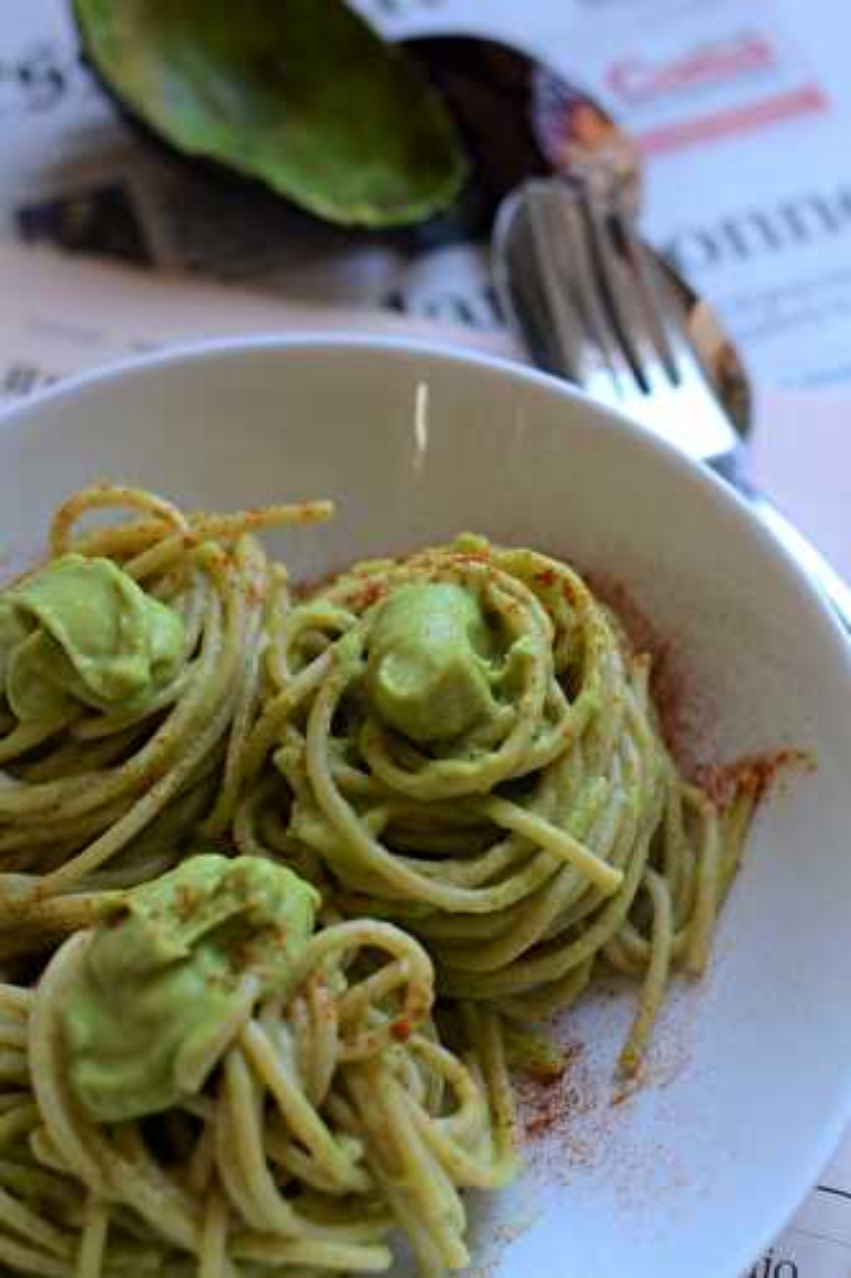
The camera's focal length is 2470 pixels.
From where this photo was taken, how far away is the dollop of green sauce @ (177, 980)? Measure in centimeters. 37.3
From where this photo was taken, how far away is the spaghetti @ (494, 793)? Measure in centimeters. 42.5
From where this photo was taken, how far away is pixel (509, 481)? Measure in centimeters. 48.3
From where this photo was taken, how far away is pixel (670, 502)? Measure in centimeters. 46.3
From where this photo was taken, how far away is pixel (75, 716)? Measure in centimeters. 42.6
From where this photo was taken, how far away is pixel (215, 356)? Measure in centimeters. 48.1
